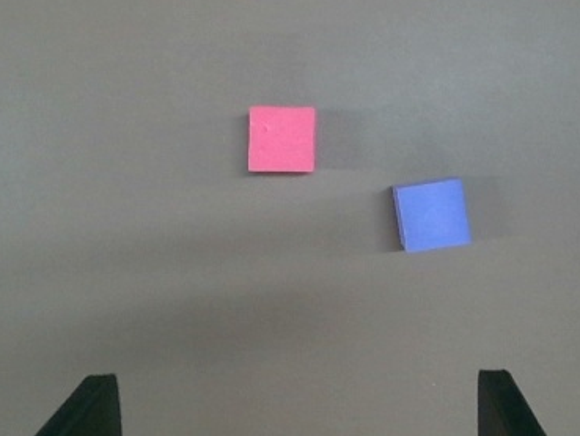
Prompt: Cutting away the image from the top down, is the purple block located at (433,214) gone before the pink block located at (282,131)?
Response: no

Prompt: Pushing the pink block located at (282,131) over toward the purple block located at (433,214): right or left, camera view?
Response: right

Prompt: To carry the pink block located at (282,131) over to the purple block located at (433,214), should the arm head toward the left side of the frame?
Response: no

